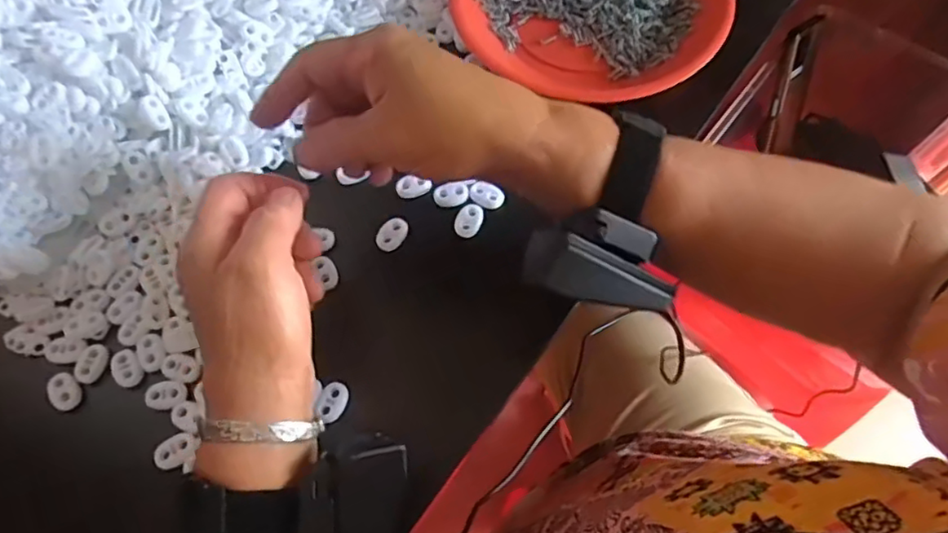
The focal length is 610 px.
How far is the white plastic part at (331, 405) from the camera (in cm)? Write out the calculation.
Opposite edges: (332, 382), (332, 423)
True size ≈ 2.3 cm
Apparent size = 423 - 382 = 41 px
Distance = focal length * true size / apparent size = 610 * 2.3 / 41 = 34.2 cm
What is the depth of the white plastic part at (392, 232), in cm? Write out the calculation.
Opposite edges: (404, 219), (380, 249)
True size ≈ 2.4 cm
Apparent size = sqrt((404 - 380)^2 + (249 - 219)^2) = 38 px
Distance = focal length * true size / apparent size = 610 * 2.4 / 38 = 38.5 cm
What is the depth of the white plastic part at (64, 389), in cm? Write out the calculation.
Opposite edges: (64, 372), (64, 412)
True size ≈ 2.3 cm
Apparent size = 412 - 372 = 40 px
Distance = focal length * true size / apparent size = 610 * 2.3 / 40 = 35.1 cm
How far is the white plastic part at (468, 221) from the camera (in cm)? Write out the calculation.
Opposite edges: (469, 204), (469, 238)
True size ≈ 2.2 cm
Apparent size = 238 - 204 = 34 px
Distance = focal length * true size / apparent size = 610 * 2.2 / 34 = 39.5 cm
